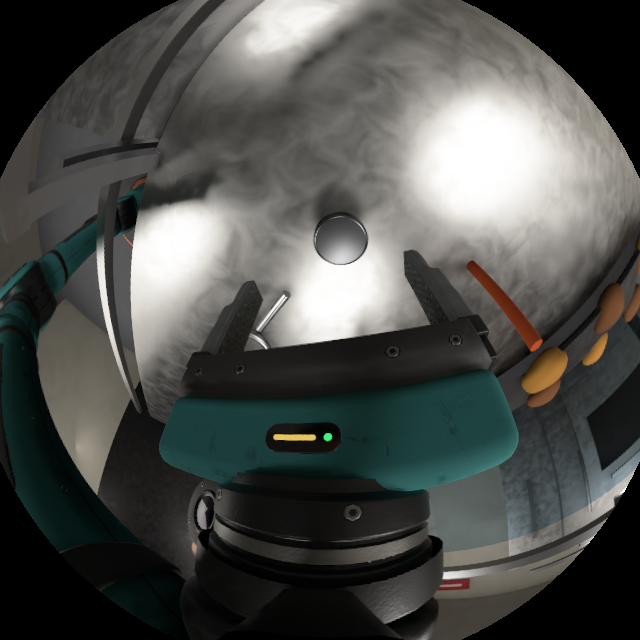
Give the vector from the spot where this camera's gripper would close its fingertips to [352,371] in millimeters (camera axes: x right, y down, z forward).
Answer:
(3, 47, -92)

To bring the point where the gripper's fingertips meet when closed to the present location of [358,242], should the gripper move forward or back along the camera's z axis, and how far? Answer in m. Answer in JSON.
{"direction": "forward", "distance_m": 0.078}

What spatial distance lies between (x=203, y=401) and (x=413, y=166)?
0.995 feet

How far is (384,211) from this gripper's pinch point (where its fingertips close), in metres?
0.166

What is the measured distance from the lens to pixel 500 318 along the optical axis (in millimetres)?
349

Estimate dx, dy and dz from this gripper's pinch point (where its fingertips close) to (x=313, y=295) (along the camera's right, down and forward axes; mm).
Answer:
(-17, -8, 192)

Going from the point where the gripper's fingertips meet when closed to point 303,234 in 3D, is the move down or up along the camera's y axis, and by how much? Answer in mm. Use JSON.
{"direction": "up", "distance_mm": 85}

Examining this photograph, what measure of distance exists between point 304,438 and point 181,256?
0.366 metres

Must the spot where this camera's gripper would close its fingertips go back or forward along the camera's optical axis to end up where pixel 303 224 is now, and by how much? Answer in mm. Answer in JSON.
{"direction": "forward", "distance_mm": 114}

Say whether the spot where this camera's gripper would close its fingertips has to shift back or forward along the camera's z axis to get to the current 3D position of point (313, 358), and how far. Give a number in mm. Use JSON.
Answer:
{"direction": "back", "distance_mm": 85}

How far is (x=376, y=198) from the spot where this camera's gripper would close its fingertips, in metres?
0.163

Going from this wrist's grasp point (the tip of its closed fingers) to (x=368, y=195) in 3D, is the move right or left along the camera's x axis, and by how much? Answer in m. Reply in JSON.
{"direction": "right", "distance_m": 0.056}

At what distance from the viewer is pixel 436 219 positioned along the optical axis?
0.791 feet

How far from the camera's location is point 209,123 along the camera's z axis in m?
0.159

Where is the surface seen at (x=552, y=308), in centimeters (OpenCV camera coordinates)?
(62.0, -3.1, 31.3)

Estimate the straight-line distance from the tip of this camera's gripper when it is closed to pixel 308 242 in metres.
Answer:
0.153

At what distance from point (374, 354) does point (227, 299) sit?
347 millimetres

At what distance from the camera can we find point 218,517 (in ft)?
0.108

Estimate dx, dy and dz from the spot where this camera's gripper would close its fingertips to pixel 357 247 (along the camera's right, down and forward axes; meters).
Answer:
(0.037, -0.052, 0.082)

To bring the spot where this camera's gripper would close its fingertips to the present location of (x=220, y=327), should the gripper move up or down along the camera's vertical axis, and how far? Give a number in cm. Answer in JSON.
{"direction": "down", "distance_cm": 3.6}
